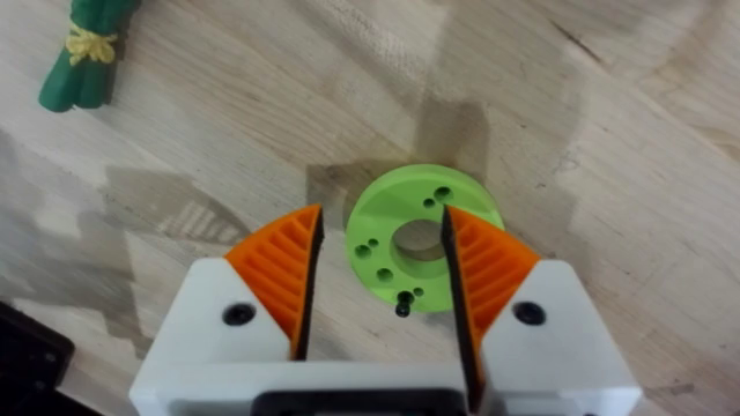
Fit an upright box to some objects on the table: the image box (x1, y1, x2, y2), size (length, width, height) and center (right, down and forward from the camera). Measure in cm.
green plastic ring: [346, 164, 503, 312], [8.6, 7.2, 1.9], [2.5, 1.3, 23.9] cm
black plastic part: [395, 291, 415, 318], [0.8, 0.8, 2.9], [2.1, 5.2, 25.3] cm

